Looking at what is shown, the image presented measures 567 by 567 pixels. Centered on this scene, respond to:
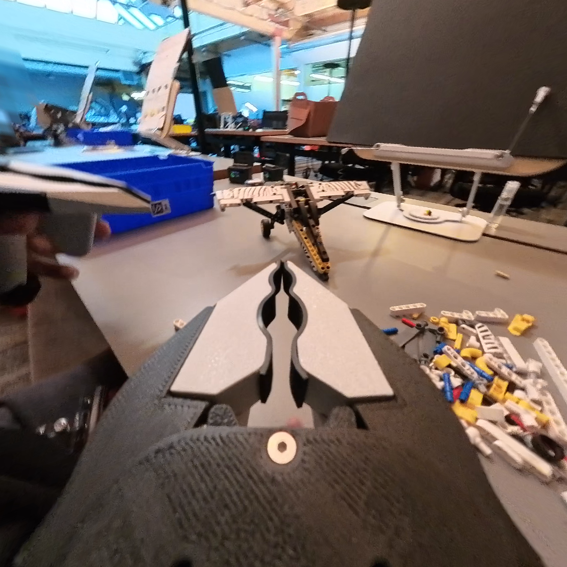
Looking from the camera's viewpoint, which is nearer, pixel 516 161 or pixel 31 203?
pixel 31 203

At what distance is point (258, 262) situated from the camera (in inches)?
14.56

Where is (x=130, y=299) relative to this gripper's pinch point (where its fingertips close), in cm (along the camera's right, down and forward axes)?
(-18.8, 3.3, 14.0)

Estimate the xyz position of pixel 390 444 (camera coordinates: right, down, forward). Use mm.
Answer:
(23, 34, 51)

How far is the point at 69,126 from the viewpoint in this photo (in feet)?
6.700

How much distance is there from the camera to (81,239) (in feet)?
0.636

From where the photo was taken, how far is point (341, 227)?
0.489 m

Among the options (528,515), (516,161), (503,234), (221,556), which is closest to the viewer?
(221,556)

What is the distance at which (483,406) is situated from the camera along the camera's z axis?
175mm

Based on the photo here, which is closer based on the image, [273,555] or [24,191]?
[273,555]

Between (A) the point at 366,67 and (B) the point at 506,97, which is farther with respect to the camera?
(A) the point at 366,67

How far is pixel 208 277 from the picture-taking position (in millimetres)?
333

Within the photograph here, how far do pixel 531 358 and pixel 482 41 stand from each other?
46.8 cm

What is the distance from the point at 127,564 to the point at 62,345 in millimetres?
758

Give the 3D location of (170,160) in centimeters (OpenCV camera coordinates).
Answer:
(-30.7, -33.6, 64.8)

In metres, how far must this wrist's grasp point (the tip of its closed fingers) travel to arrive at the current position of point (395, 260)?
0.286

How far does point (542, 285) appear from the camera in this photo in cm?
32.1

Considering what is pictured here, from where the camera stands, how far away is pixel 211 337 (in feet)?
0.266

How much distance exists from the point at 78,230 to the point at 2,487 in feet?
0.550

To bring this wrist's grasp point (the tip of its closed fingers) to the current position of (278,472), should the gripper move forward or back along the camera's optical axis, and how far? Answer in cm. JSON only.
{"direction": "back", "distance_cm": 10.6}

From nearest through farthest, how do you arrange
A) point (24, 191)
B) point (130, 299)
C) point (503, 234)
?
point (24, 191) → point (130, 299) → point (503, 234)

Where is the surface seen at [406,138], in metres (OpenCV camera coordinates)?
(0.224, -0.264, 0.433)

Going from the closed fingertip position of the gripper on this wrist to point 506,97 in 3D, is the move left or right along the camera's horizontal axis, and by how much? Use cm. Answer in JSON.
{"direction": "right", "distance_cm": 32.6}

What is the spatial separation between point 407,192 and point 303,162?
232.4 centimetres

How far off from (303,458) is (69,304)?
823 mm

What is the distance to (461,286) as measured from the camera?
317 millimetres

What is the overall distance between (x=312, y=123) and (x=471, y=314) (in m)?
2.384
